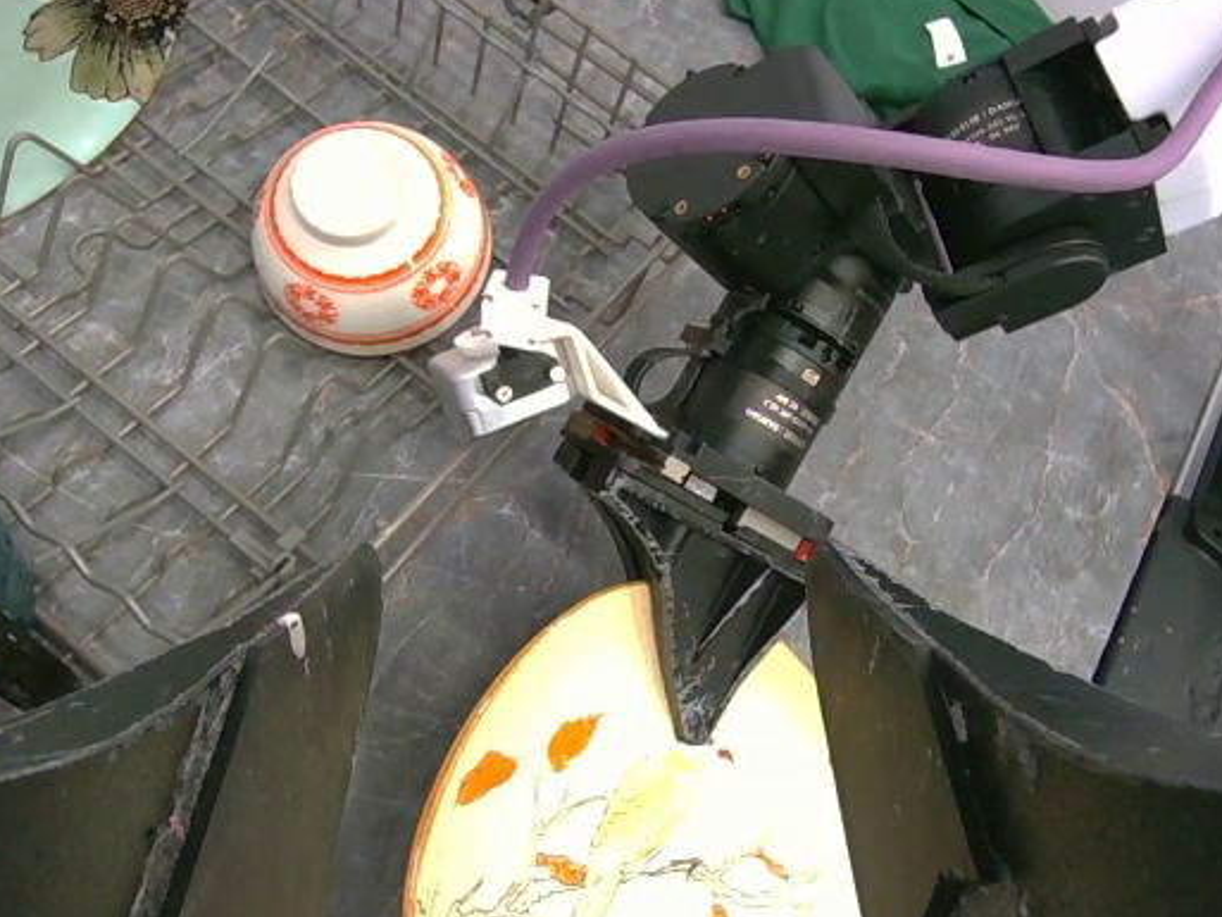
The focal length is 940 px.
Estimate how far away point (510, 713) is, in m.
0.316
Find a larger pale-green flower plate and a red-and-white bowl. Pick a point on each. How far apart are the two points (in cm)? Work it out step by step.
Larger pale-green flower plate: pixel (3, 5), depth ≈ 37.6 cm
Red-and-white bowl: pixel (375, 236), depth ≈ 39.8 cm
Offset across the image ≈ 17.2 cm
Depth offset = 39.8 − 37.6 = 2.2 cm
Total distance = √(offset across the image² + depth offset²) = √(17.2² + 2.2²) = 17.3 cm
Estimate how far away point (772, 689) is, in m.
0.388
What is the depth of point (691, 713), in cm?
36.0
